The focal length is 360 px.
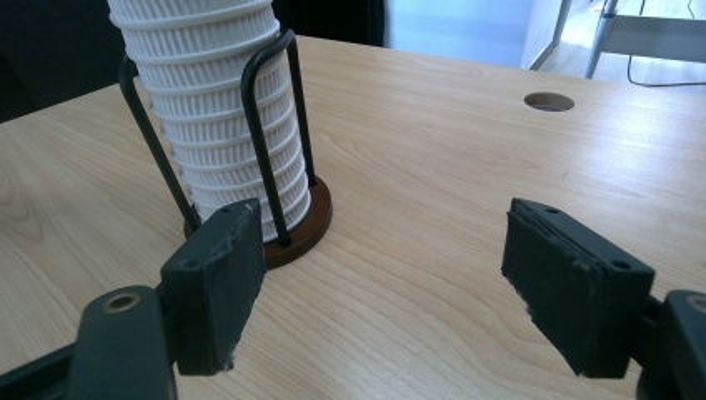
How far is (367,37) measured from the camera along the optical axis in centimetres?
145.4

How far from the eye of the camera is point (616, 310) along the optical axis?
6.6cm

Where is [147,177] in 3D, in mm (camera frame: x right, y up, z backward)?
(-188, 20, -330)

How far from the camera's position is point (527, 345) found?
0.599 feet

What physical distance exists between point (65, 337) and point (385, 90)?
1.234 feet

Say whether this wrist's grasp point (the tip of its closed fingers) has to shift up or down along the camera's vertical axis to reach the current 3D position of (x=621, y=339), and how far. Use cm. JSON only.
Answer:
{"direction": "down", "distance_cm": 2.0}

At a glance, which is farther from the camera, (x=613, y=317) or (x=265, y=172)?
(x=265, y=172)

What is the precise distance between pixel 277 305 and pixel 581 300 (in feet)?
0.569

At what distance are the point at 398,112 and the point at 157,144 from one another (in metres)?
0.256

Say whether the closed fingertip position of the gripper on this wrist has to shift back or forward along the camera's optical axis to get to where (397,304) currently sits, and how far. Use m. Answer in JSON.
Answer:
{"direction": "forward", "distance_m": 0.095}

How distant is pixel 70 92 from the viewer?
1.091m

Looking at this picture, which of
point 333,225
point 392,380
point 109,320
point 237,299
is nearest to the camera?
point 109,320

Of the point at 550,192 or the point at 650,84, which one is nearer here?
the point at 550,192

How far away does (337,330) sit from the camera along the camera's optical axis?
19.7cm

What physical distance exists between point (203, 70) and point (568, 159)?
28.9 cm

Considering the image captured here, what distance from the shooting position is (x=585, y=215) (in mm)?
253

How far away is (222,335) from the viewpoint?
2.84 inches

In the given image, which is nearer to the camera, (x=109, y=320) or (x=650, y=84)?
(x=109, y=320)

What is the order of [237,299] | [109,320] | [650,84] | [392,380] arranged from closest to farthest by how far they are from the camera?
[109,320], [237,299], [392,380], [650,84]

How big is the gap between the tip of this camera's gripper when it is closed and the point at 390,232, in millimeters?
143

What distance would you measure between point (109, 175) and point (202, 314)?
33.8 cm

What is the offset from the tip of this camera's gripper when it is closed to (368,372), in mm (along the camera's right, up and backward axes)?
(-1, -79, -66)

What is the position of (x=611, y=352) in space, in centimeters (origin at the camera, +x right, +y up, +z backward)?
(4.9, -2.9, -6.8)

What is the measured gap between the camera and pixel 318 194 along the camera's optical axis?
27.7 cm

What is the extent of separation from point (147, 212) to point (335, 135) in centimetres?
18.2

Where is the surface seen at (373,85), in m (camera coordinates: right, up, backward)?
(0.027, 0.143, -0.455)

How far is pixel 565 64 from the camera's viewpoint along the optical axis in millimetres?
2030
